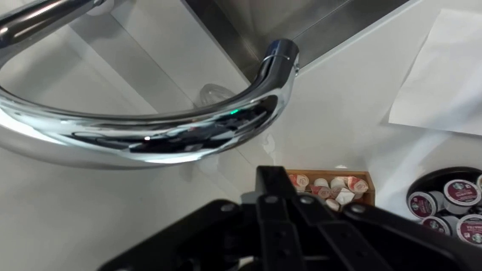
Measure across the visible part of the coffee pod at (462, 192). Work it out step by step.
Actual span ~ 5.7 cm
Endpoints: (462, 180), (462, 214)
Apparent span = 214 - 180 = 34 px
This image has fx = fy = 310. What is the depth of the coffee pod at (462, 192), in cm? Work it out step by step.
Distance = focal length * actual span / apparent span = 310 * 5.7 / 34 = 52.0 cm
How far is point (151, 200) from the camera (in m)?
0.439
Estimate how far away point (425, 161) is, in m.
0.568
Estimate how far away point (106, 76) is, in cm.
43.9
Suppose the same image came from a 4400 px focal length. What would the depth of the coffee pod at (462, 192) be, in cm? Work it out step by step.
Distance = focal length * actual span / apparent span = 4400 * 5.7 / 34 = 737.6 cm
